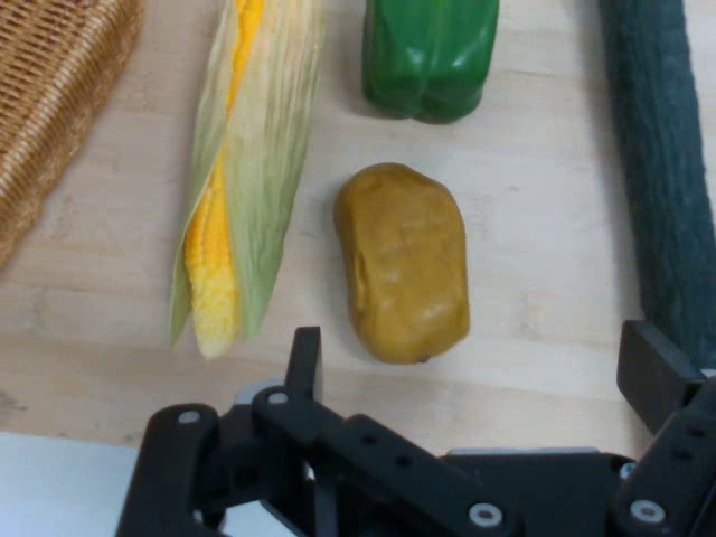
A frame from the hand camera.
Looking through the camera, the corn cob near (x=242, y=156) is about 29.6 centimetres away.
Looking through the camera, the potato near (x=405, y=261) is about 28.4 centimetres away.
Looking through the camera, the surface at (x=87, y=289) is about 32.5 centimetres away.
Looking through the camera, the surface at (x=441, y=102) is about 32.7 centimetres away.
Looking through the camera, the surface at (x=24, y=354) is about 31.6 centimetres away.
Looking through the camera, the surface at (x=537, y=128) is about 35.7 centimetres away.
